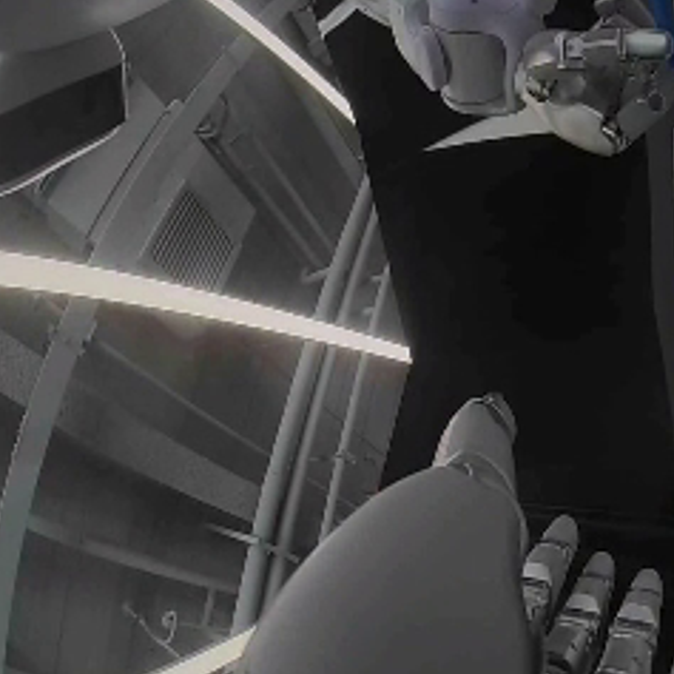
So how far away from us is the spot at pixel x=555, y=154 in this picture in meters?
1.06 m
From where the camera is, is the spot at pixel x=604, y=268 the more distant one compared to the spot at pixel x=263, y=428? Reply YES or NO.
NO
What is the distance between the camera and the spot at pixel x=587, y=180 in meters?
1.02 m
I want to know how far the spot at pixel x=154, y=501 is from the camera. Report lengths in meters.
2.28 m
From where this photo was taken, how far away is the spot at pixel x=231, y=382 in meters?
2.72 m
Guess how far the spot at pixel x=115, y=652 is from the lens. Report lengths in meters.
1.96 m
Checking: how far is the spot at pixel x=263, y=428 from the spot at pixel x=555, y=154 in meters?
2.42 m
